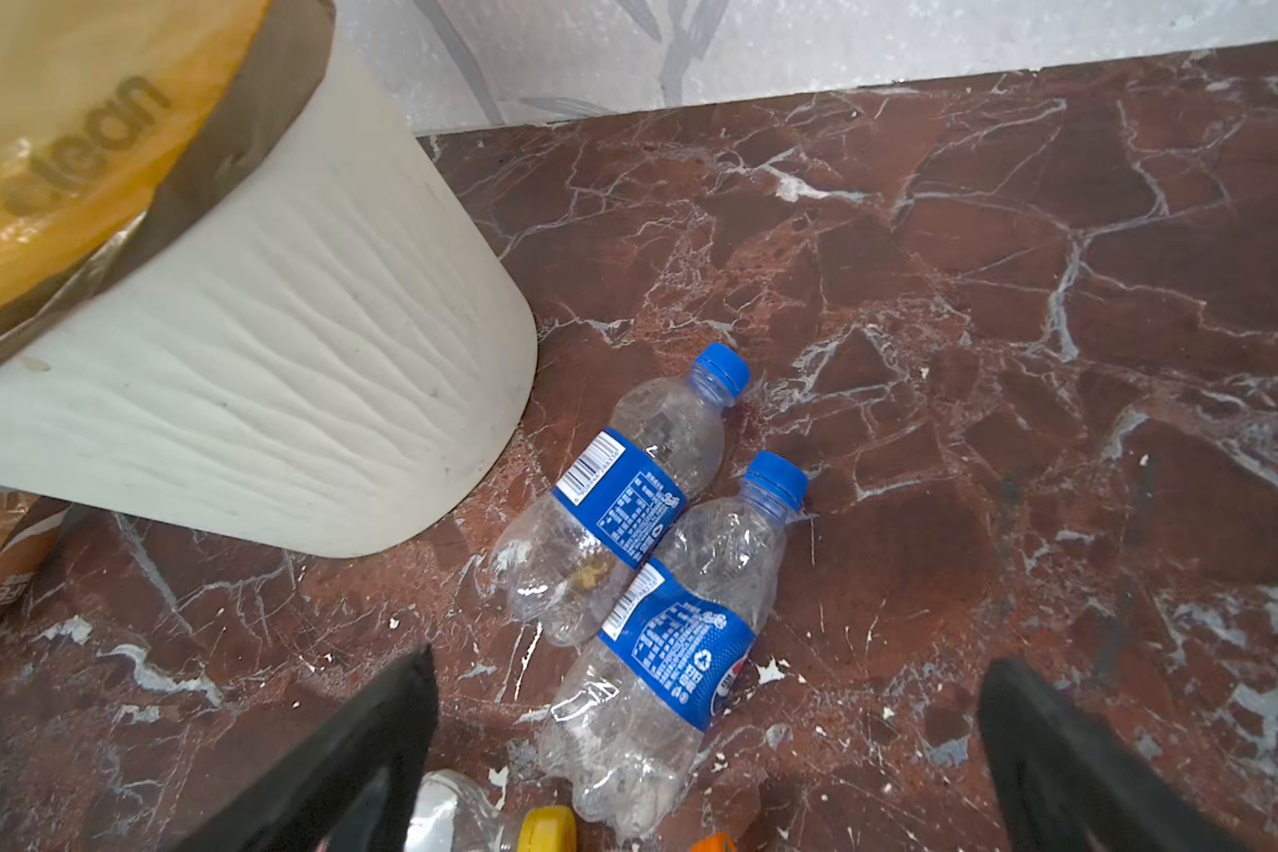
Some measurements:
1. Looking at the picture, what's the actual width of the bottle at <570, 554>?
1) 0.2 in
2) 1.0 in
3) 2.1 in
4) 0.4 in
3
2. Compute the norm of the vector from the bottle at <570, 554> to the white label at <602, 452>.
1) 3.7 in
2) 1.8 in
2
